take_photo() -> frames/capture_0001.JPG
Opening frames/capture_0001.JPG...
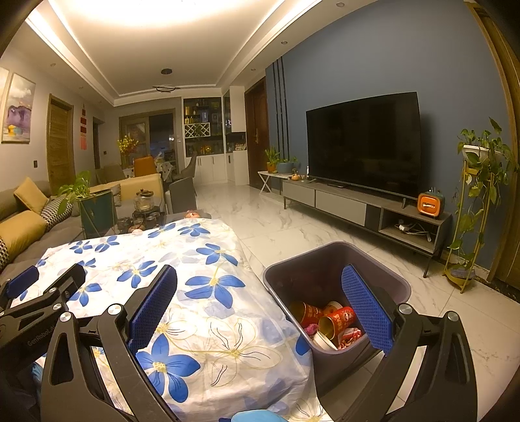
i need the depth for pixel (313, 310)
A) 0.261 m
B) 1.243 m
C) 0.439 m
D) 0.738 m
C) 0.439 m
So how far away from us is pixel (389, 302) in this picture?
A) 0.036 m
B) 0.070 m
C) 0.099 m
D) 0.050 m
B) 0.070 m
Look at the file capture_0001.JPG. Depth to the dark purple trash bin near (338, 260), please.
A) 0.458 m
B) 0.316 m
A) 0.458 m
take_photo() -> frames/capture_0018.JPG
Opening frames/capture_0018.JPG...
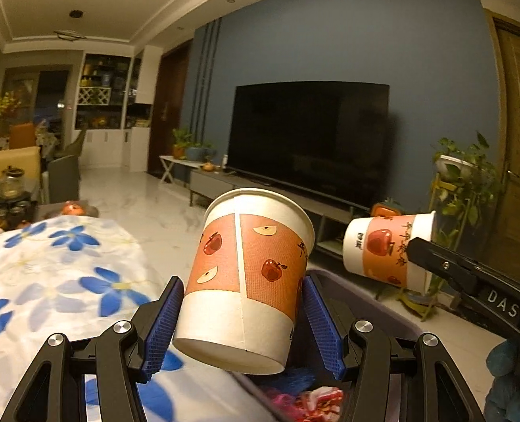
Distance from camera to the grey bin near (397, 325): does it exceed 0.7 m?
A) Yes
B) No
B) No
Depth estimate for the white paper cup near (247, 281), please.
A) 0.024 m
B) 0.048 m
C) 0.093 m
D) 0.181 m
C) 0.093 m
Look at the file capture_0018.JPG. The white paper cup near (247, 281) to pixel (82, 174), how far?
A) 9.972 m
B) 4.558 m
B) 4.558 m
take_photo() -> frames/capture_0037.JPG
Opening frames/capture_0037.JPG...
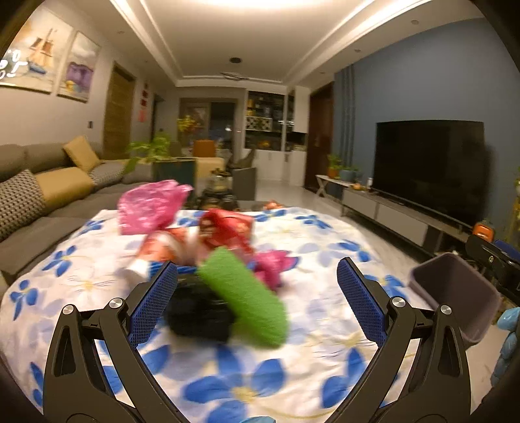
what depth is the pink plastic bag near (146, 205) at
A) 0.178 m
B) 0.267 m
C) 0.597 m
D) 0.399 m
B) 0.267 m
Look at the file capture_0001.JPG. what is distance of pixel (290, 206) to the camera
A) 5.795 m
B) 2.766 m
B) 2.766 m
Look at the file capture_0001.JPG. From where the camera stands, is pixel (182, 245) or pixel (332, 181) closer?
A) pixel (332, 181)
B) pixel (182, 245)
B) pixel (182, 245)
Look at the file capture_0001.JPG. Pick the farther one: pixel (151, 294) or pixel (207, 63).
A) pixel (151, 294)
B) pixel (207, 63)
B) pixel (207, 63)
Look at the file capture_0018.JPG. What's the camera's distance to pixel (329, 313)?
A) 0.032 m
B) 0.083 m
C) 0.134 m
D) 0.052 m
B) 0.083 m
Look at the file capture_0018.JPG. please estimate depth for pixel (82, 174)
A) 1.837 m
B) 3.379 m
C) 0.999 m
B) 3.379 m
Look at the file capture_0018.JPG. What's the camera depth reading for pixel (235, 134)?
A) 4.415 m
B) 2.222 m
B) 2.222 m
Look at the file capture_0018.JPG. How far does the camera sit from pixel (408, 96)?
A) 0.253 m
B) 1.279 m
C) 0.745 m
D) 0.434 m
B) 1.279 m
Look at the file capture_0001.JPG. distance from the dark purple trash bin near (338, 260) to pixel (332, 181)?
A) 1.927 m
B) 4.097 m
A) 1.927 m
